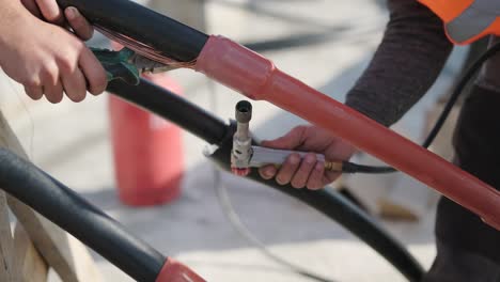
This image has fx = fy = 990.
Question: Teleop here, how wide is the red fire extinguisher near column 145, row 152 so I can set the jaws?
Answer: 0.16 m.

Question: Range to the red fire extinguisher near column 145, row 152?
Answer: 2.22 m.

